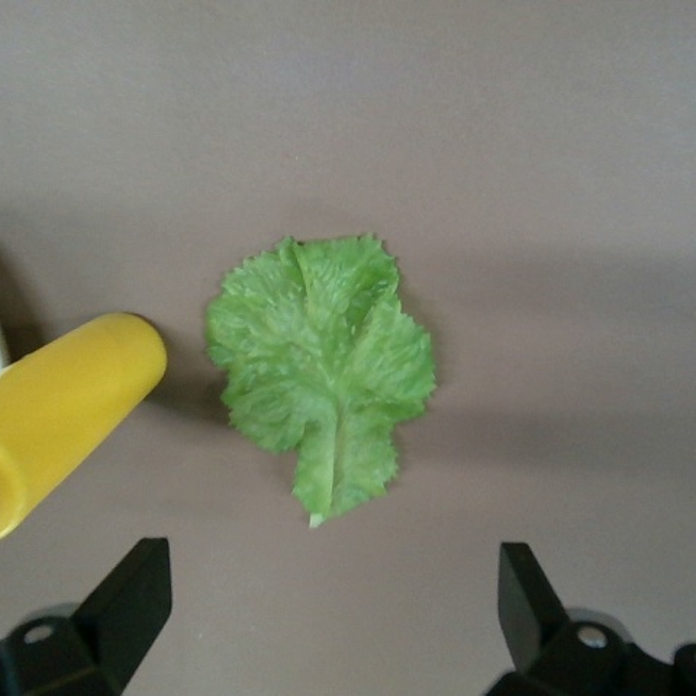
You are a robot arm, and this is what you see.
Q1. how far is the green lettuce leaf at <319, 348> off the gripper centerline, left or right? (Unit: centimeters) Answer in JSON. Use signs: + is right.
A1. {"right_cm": -1.7}

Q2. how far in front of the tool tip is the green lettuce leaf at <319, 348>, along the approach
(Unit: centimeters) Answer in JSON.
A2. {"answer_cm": 13.3}

